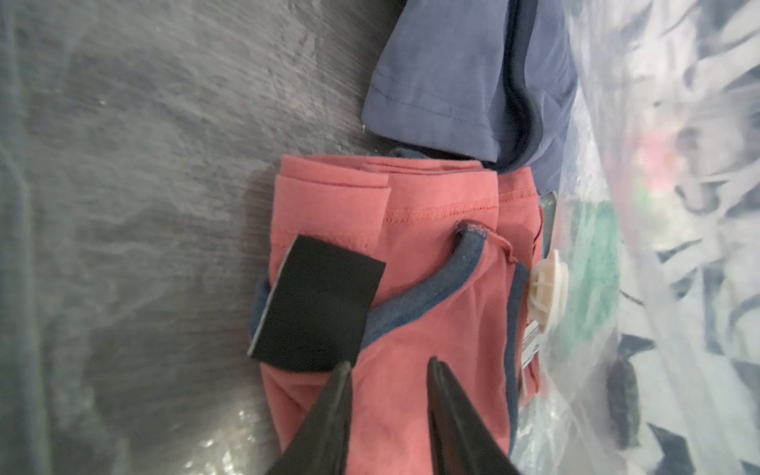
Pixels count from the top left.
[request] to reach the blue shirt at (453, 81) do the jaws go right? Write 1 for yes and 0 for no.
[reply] 1
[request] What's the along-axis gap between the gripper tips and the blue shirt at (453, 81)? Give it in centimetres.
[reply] 8.9cm
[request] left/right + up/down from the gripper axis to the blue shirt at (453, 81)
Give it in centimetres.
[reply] 3.6cm to the right; 9.1cm up
